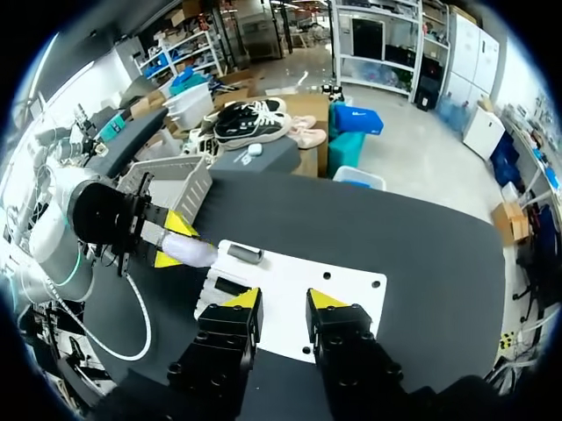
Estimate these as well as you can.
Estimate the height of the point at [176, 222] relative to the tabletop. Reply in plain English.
Its height is 171 millimetres.

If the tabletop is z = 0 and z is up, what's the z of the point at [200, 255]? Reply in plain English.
It's 163 millimetres up.

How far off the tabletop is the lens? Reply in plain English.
It's 298 millimetres up.

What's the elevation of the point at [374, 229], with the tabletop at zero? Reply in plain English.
Its height is 0 millimetres.

